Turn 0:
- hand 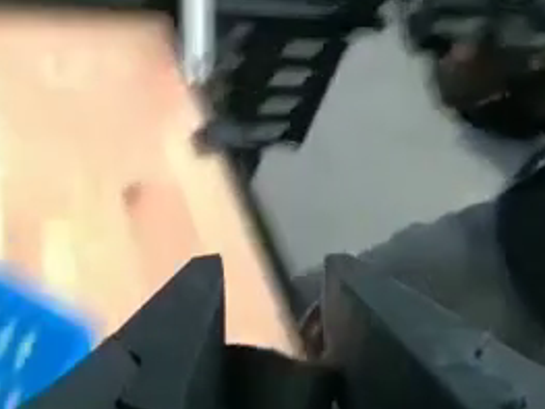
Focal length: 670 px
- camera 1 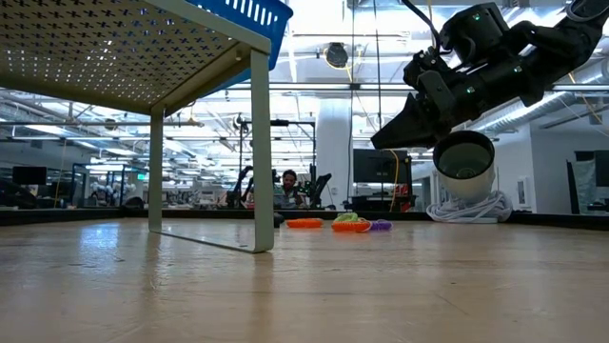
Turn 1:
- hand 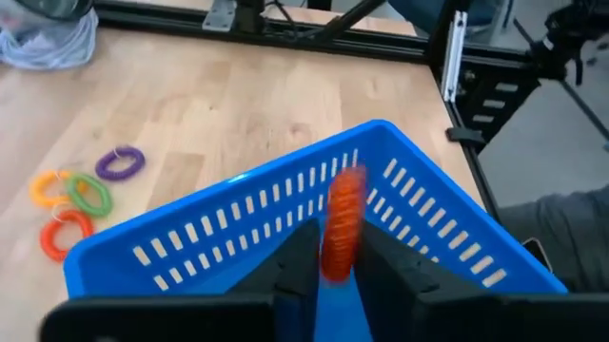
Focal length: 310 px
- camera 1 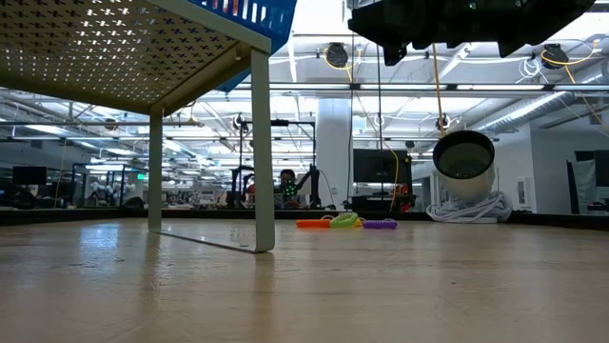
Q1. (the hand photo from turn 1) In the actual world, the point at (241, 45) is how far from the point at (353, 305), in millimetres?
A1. 531

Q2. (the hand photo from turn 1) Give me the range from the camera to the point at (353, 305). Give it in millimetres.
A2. 164

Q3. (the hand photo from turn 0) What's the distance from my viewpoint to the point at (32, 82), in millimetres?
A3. 567

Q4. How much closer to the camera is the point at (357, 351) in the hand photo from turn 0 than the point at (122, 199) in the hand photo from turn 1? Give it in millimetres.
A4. 260

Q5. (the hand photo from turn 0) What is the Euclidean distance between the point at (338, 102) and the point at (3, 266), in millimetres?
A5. 1812

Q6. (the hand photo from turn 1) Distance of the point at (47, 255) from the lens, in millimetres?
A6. 301

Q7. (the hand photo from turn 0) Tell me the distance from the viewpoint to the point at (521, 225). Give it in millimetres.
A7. 718

